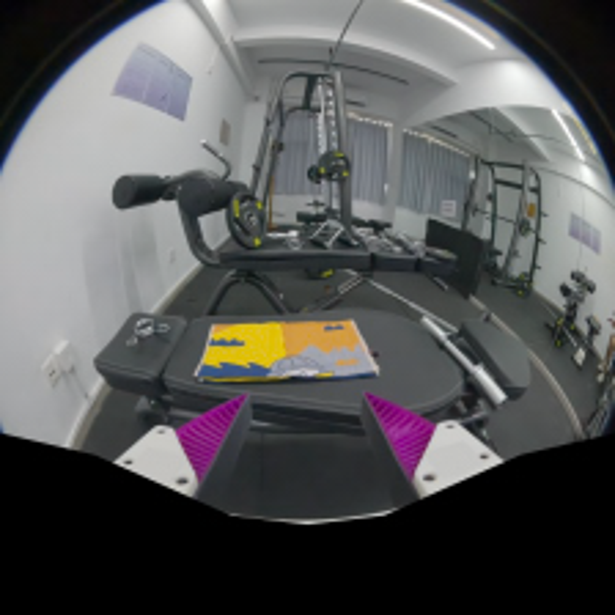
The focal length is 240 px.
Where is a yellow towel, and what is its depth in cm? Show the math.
Location: (284, 347)
Opposite edges: (203, 353), (365, 348)
Size in pixels = √((365 − 203)² + (353 − 348)²) = 162 px
True size ≈ 35.9 cm
Distance from the camera = focal length × true size / size in pixels = 240 × 35.9 / 162 = 53.2 cm
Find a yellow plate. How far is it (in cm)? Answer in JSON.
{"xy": [242, 212], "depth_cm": 91.9}
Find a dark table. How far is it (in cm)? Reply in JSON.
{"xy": [166, 372], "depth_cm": 42.7}
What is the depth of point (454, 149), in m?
3.868
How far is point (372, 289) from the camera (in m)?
2.233
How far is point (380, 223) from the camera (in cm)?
307.9
